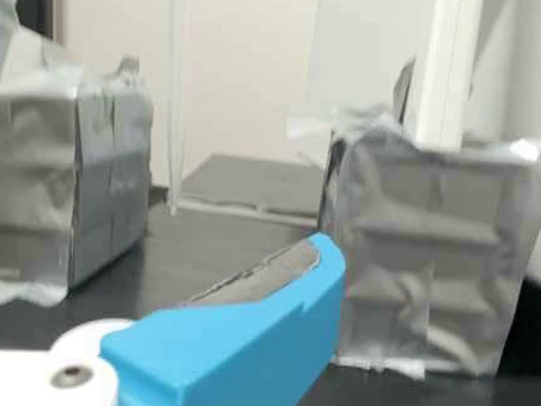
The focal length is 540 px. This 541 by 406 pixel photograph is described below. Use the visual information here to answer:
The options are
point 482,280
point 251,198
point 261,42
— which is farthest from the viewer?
point 261,42

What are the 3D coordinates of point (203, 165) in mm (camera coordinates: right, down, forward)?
(-87, -49, 695)

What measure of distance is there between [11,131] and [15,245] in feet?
0.219

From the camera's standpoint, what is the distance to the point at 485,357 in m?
0.280

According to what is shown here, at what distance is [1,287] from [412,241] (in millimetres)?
235

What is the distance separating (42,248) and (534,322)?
288 mm

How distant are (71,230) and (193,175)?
340 mm

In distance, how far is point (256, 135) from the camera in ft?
3.205

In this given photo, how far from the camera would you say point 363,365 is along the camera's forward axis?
0.278 meters

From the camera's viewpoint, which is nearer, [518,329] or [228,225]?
[518,329]

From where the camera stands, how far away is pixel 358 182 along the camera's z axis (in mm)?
256

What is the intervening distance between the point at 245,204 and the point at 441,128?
0.311 metres

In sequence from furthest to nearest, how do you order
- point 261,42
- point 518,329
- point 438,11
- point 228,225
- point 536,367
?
point 261,42 > point 228,225 > point 518,329 > point 536,367 > point 438,11

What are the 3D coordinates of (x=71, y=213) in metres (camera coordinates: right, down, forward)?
(-0.112, 0.006, 0.300)

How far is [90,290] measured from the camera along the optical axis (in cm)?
32.4

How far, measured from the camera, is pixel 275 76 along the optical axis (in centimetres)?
94.5

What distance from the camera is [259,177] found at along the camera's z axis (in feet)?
2.161

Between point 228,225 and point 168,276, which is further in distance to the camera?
point 228,225

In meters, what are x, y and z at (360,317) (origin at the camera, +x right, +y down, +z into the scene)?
(0.045, 0.057, 0.275)

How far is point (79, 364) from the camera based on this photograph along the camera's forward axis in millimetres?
69

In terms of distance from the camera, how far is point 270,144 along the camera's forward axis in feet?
3.199

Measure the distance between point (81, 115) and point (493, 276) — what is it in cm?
22.8
